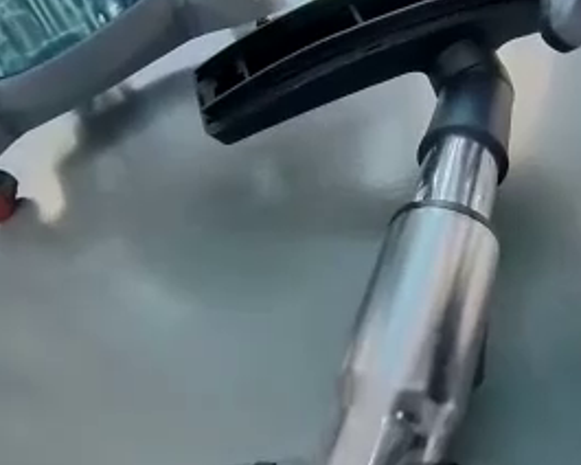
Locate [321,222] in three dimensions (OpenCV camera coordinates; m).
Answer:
(0.015, -0.005, 0.170)

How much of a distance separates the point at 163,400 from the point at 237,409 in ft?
0.120

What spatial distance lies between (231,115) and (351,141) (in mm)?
78

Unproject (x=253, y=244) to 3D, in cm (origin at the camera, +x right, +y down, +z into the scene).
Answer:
(-1.9, 0.6, 17.3)

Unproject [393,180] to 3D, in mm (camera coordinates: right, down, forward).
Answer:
(55, -29, 176)

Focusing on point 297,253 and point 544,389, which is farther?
point 297,253

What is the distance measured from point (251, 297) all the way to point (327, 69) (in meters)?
0.108

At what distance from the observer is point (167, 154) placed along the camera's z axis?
252 mm

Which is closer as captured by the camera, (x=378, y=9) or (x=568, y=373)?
(x=568, y=373)

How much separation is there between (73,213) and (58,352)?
0.118 metres

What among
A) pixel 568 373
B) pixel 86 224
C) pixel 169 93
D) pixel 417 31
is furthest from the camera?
pixel 169 93

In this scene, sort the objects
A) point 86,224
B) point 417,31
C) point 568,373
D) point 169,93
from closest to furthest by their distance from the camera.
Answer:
point 568,373 → point 417,31 → point 86,224 → point 169,93

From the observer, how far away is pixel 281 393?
0.395ft

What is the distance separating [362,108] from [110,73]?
0.200 m

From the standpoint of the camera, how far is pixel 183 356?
14.2 centimetres

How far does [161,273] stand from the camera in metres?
0.178

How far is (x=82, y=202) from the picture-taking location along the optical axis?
0.250 metres

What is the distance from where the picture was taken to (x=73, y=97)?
25.9cm

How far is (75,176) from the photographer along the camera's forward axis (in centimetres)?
28.0

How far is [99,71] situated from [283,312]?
248 mm

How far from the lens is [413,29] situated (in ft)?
0.445

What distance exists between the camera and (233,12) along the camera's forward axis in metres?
0.252

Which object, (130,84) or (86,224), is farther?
(130,84)
